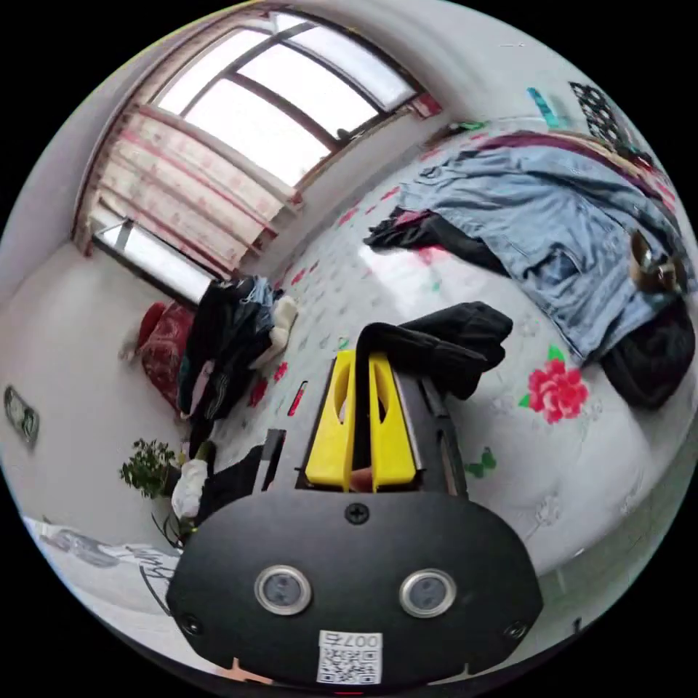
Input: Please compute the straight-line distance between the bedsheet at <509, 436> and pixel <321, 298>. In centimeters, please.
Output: 70.8
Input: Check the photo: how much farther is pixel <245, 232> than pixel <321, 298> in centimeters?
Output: 64.4
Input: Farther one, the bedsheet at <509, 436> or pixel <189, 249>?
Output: pixel <189, 249>
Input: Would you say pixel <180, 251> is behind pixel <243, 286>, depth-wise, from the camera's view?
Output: Yes
